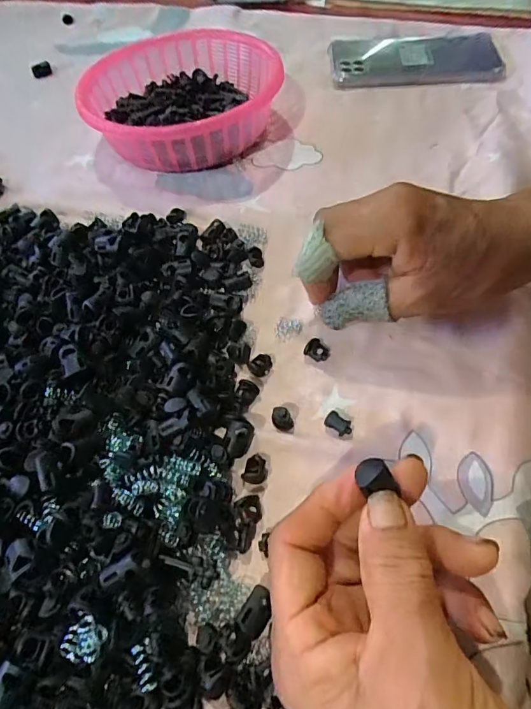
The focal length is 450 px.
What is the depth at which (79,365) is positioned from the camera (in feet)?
0.828

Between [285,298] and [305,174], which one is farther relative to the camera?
[305,174]

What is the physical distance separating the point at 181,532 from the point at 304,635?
0.085m

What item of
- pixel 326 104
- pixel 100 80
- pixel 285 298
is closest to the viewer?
pixel 285 298

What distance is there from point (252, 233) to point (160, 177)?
114mm

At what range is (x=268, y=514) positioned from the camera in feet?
0.754

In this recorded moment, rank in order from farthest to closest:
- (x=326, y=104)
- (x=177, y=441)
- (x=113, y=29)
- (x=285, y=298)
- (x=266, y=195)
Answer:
(x=113, y=29), (x=326, y=104), (x=266, y=195), (x=285, y=298), (x=177, y=441)

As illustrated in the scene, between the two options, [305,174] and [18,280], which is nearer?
[18,280]

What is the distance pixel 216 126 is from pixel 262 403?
218 millimetres

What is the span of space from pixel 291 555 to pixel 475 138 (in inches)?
15.45

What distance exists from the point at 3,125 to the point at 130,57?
13.8 centimetres

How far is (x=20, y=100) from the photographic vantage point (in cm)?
45.9

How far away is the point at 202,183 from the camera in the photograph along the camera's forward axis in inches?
15.02

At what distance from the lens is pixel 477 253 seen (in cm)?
22.8

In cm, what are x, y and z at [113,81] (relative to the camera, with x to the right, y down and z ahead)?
(-14.4, -25.7, 42.6)

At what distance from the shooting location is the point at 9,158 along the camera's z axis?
41.1 centimetres

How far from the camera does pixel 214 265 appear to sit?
316 mm

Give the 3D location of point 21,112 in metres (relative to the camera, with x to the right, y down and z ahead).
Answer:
(-0.240, -0.238, 0.445)

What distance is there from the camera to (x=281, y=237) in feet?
1.095

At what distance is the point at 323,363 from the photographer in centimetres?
27.6

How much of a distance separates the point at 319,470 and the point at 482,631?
0.101m

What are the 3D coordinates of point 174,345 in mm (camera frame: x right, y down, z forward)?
(-55, -5, 270)
